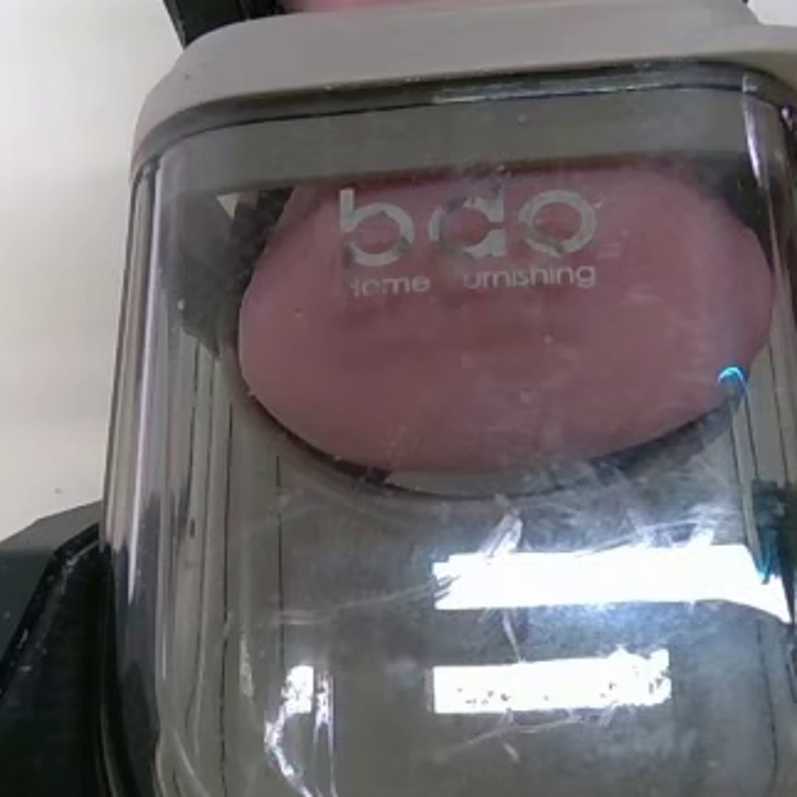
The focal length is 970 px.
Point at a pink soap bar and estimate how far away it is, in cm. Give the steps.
Position in the image: (526, 319)
Edge pixels: (239, 342), (770, 303)
Span in pixels = sqrt((770 - 239)^2 + (342 - 303)^2) = 532 px
Actual span ≈ 4.6 cm
Distance = focal length * actual span / span in pixels = 970 * 4.6 / 532 = 8.4 cm
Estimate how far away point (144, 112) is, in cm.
9.5
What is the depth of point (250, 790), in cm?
7.3
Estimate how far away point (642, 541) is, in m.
0.077
